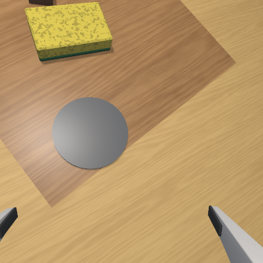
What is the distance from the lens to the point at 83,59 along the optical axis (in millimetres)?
324

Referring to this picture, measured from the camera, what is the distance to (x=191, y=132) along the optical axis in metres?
0.330

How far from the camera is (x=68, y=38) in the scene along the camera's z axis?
29.8cm

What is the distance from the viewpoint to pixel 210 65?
37.7 centimetres

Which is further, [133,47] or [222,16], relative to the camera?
[222,16]

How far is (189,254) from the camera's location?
0.277m

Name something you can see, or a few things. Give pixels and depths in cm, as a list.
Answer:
- coaster (89, 133): 29.0 cm
- sponge (68, 30): 30.2 cm

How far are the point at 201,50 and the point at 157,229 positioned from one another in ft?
0.957

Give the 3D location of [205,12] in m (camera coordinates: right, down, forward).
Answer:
(0.137, -0.221, 0.415)

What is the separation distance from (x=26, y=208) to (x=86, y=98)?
0.149 meters

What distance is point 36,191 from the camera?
0.259m

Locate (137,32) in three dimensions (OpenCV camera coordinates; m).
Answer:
(0.009, -0.159, 0.362)

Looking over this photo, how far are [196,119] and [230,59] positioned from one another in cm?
14.3

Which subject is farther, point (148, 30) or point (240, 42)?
point (240, 42)

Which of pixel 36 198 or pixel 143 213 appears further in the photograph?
pixel 143 213

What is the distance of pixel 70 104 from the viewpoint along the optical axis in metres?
0.296

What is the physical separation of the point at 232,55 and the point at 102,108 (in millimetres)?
258

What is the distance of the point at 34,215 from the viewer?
0.825 ft
